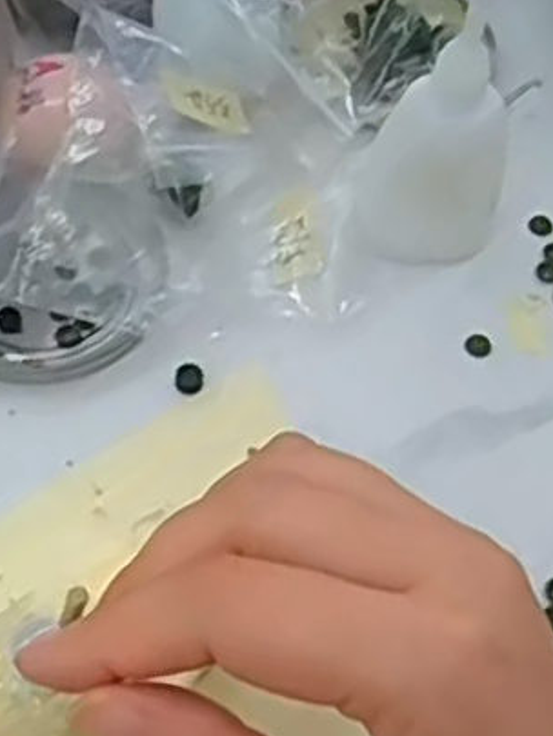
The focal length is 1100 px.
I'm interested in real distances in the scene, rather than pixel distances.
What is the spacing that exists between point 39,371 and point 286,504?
15.3 centimetres

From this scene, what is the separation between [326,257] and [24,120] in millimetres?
111

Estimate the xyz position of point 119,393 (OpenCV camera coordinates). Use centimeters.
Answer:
(-4.8, 0.8, 33.5)

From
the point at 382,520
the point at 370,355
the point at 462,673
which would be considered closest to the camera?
the point at 462,673

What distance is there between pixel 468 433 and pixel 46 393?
12.9cm

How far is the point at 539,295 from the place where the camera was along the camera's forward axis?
1.201ft

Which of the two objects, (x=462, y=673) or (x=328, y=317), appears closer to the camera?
(x=462, y=673)

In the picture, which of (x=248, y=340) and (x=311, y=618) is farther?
(x=248, y=340)

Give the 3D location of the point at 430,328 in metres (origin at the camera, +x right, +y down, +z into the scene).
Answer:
(0.050, -0.013, 0.356)

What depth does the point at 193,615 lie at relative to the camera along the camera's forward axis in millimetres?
191

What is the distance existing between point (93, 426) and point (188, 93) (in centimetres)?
11.3

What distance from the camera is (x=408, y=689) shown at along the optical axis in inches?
7.14

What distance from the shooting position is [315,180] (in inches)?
15.18

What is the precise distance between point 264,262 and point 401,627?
198 mm

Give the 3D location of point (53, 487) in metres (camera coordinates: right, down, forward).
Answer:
(-0.064, 0.035, 0.320)

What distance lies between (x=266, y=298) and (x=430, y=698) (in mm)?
191

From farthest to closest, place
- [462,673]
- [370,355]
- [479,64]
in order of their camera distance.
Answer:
1. [370,355]
2. [479,64]
3. [462,673]

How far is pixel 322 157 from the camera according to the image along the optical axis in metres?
0.39

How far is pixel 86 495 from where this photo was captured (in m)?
0.32

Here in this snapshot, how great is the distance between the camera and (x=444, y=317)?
0.36 meters

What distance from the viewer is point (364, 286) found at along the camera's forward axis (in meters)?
0.36

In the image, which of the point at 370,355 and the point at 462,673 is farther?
the point at 370,355

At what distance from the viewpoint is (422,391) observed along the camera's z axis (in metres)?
0.34
